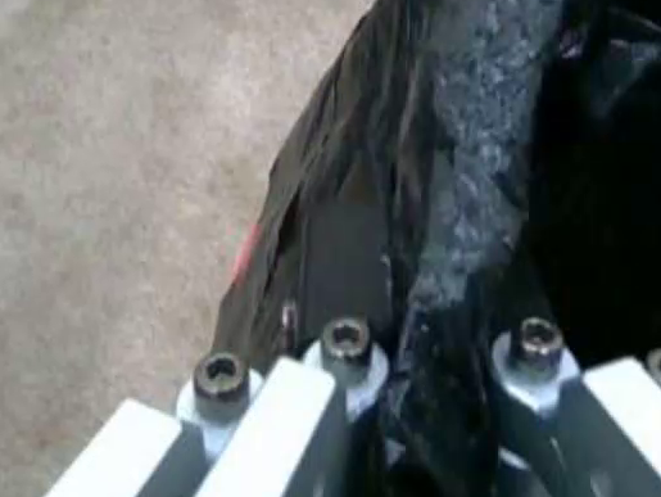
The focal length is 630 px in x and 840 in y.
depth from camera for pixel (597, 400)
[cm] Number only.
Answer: 8.2
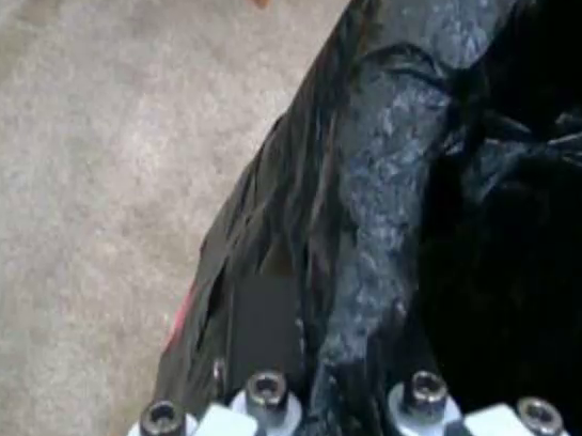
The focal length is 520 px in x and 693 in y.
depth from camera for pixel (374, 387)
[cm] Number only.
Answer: 9.6
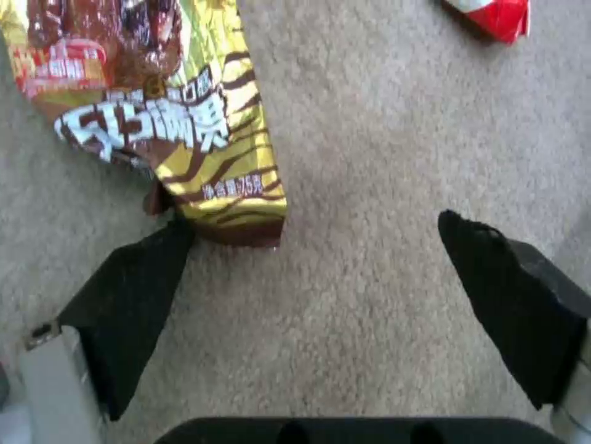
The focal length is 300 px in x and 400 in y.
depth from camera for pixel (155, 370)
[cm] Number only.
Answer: 10.8
